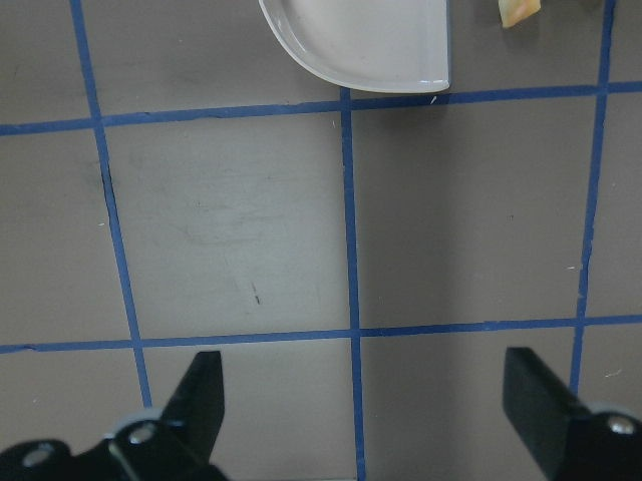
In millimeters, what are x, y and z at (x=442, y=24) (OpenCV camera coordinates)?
(102, -193, 420)

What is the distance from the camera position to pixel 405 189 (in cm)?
46.2

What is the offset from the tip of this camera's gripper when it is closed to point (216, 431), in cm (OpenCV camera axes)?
(-4.4, 1.7, -2.3)

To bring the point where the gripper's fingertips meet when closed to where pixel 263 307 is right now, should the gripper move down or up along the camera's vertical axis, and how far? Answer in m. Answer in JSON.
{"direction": "down", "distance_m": 0.033}

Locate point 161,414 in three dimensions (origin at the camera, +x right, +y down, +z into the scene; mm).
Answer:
(-39, 41, 109)

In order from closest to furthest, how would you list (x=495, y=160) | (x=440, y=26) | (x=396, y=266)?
(x=440, y=26) → (x=495, y=160) → (x=396, y=266)

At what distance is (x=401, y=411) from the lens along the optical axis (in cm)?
52.9

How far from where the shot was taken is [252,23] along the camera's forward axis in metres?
0.424

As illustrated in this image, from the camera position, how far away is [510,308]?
49.3cm

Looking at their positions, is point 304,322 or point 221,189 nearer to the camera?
point 221,189

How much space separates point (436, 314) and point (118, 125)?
1.216ft

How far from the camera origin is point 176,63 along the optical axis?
434 mm

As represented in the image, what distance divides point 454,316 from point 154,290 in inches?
12.52

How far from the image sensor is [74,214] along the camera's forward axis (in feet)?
1.553

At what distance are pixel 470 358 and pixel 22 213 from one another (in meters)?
0.492

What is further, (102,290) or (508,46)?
(102,290)

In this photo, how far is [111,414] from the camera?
535mm

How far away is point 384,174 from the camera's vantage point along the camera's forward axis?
0.459m

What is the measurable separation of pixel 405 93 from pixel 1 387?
0.545 metres

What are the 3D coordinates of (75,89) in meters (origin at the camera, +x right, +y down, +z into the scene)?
(-0.239, -0.142, 0.441)

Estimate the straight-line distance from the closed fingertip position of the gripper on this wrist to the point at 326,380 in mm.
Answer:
379

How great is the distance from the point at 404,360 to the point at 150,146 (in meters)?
0.343

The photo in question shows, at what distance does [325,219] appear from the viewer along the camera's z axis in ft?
1.546

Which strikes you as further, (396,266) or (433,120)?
(396,266)

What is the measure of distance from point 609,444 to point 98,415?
0.572 m

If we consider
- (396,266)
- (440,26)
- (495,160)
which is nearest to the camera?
(440,26)

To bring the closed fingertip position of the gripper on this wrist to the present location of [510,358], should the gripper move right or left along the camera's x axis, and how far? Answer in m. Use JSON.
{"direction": "right", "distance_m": 0.042}
